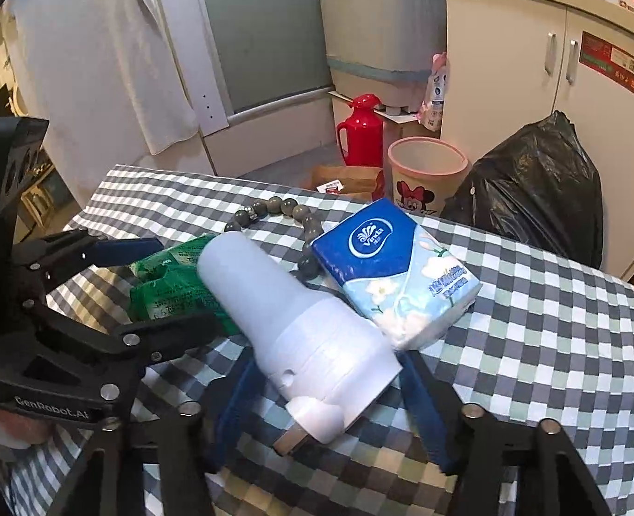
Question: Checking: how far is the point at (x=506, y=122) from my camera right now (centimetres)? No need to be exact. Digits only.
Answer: 54

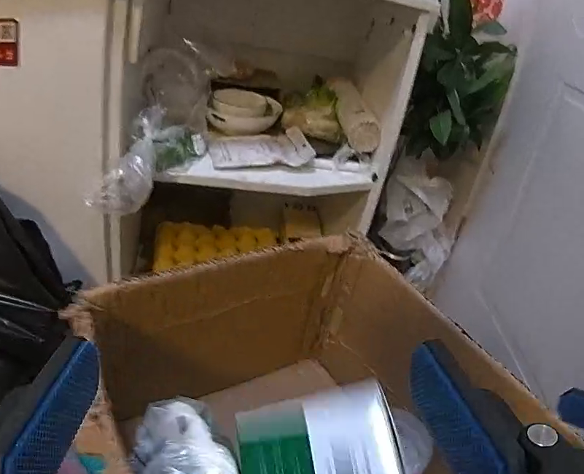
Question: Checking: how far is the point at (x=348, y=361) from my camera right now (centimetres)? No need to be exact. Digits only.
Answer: 40

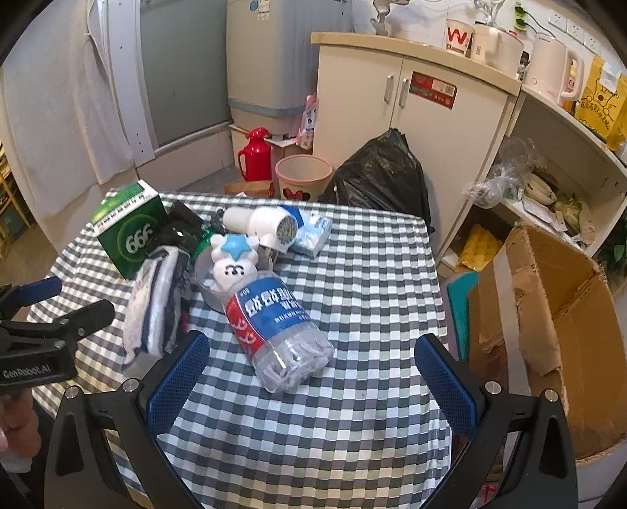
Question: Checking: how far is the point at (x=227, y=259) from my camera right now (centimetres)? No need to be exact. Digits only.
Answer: 23

